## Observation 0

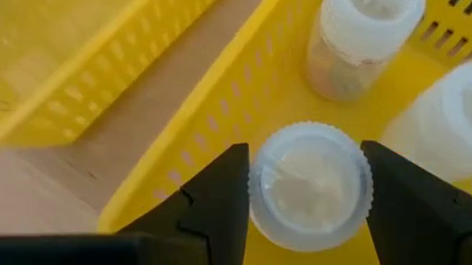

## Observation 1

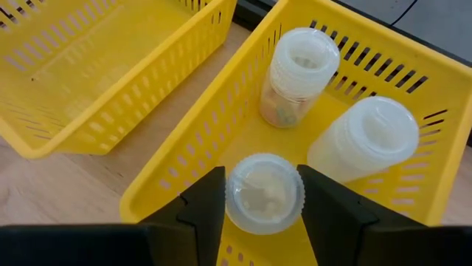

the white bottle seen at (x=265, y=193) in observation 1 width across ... 0.029 meters
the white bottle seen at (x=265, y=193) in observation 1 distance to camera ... 0.082 meters
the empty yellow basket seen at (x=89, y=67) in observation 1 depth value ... 0.174 meters
